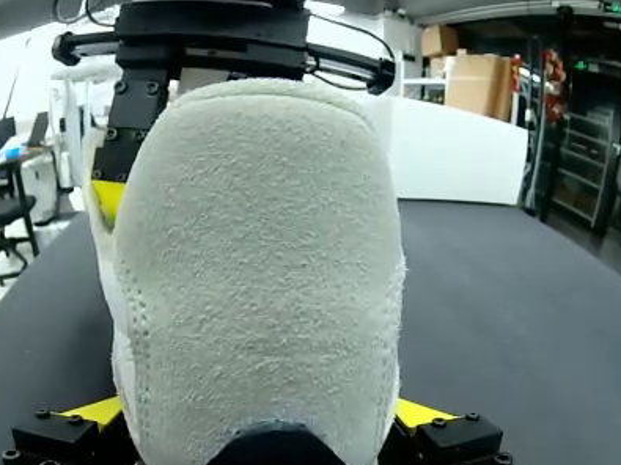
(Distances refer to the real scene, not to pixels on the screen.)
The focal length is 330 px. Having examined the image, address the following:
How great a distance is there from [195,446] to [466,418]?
7.4cm

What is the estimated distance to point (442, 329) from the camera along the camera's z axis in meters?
0.189

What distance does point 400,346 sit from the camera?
0.568 ft

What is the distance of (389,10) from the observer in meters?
4.191

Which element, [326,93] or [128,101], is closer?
[326,93]

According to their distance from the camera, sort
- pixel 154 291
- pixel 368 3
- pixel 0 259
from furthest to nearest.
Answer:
pixel 368 3 > pixel 0 259 > pixel 154 291

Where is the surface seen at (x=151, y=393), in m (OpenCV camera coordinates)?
(-0.031, 0.031, 0.055)

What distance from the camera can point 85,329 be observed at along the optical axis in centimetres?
15.7

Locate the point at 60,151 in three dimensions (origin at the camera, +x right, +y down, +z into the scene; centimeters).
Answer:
(-163.0, -62.1, 173.7)

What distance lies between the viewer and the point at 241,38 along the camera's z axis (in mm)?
109

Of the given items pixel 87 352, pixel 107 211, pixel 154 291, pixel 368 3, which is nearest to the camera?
pixel 154 291

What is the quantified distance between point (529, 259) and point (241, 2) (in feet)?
1.170

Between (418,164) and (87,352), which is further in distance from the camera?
(418,164)

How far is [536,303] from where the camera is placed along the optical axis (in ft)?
0.748

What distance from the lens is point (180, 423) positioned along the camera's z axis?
0.054 meters

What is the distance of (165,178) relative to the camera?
0.058m

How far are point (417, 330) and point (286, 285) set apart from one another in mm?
152

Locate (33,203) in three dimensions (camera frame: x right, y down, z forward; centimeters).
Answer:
(-176.6, -26.8, 161.8)

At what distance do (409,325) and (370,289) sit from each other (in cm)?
14.0

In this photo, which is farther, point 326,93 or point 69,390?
point 69,390

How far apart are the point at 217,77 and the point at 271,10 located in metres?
0.037

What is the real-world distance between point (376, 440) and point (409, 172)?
1.399 ft

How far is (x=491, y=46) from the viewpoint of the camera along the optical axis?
383.7 cm
